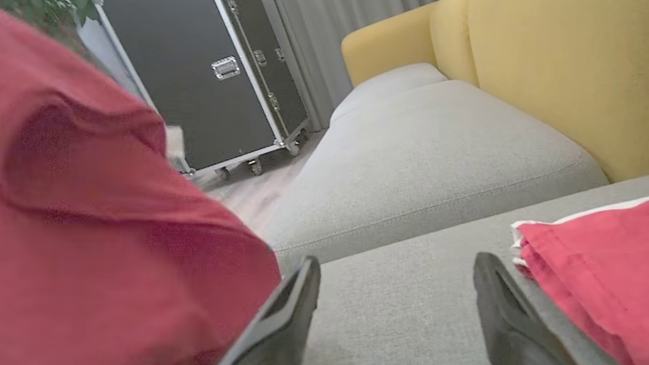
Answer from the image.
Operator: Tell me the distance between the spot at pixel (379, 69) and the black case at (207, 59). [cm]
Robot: 107.9
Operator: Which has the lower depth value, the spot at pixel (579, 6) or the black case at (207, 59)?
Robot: spot at pixel (579, 6)
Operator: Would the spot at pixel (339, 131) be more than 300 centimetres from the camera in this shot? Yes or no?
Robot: No.
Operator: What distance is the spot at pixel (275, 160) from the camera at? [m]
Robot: 3.019
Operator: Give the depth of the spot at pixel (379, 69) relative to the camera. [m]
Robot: 2.688
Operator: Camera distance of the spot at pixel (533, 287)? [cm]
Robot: 22.8
